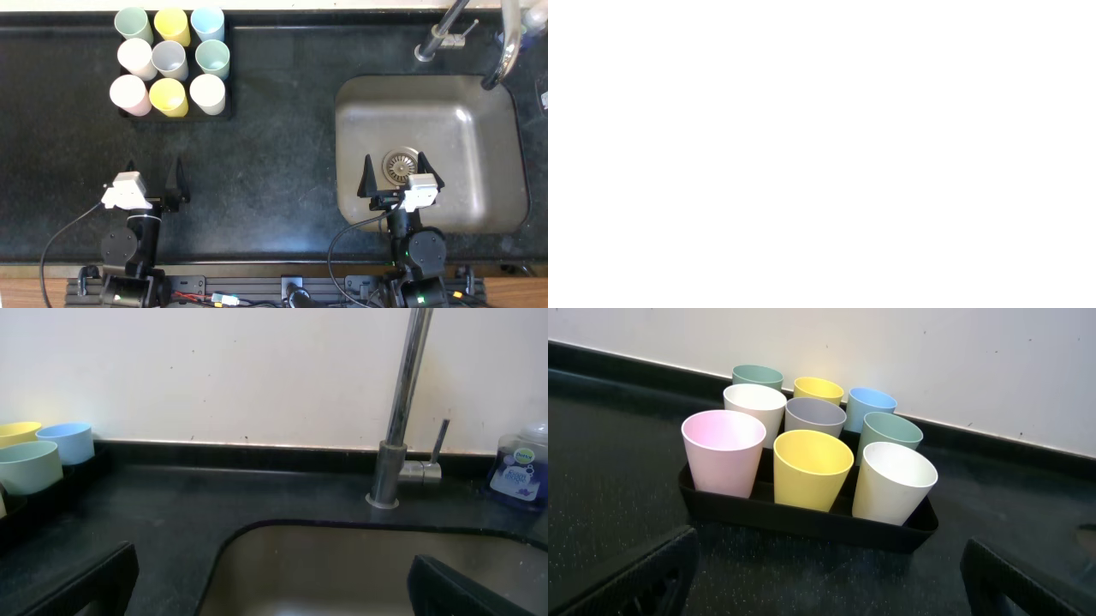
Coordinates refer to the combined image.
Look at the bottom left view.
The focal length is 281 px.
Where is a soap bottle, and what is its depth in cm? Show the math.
Position in the image: (519, 470)
Edges: (517, 432), (517, 507)
Span in the image = 507 − 432 = 75 px
True span ≈ 11.5 cm
Distance = focal length × true span / span in the image = 281 × 11.5 / 75 = 43.1 cm
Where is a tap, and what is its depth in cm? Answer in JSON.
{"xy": [402, 419], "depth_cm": 37.1}
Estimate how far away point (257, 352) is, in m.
0.450
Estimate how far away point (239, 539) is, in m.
0.362
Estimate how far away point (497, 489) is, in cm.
43.5
